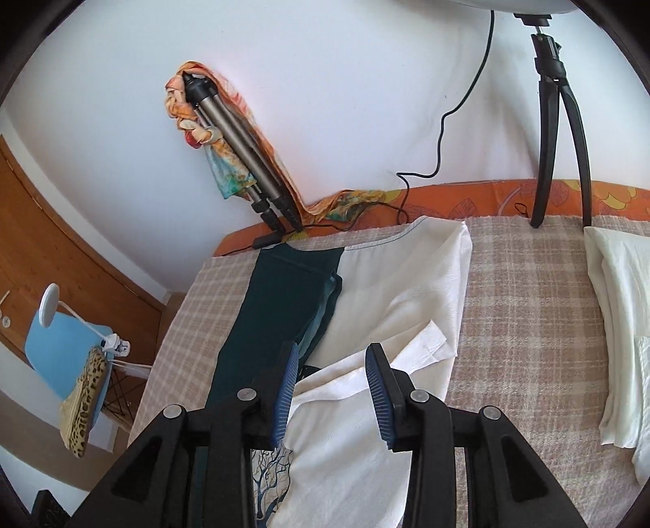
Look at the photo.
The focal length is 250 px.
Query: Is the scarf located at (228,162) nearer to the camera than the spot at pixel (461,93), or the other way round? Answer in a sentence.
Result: I'd say the spot at pixel (461,93).
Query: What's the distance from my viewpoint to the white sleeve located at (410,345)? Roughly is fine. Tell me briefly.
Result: 0.18 meters or so.
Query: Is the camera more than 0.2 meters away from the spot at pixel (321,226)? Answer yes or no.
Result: yes
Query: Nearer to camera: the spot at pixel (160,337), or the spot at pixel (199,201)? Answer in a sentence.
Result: The spot at pixel (199,201) is nearer the lens.
